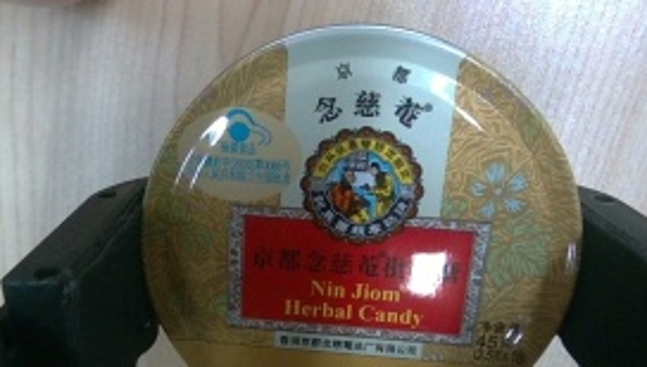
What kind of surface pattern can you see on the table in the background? The table has a light wood-grain pattern.
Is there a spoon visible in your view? No, there is no spoon in view.
Need depth of the point at column 614, row 170 from the camera. No need to be exact. 5 inches.
Less than 8 inches between the lens and the point at column 602, row 125? (Y/N) Y.
Which is the more distant of the round gold candy tin located at column 362, row 239 and the point at column 472, row 39? The point at column 472, row 39.
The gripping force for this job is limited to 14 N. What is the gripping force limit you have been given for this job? The gripping force limit is 14 N.
Which is closer to the camera if you compare the point at column 13, row 32 and the point at column 303, row 165? The point at column 303, row 165.
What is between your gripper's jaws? A round, shiny tin of Nin Jiom Herbal Candy is between the jaws.
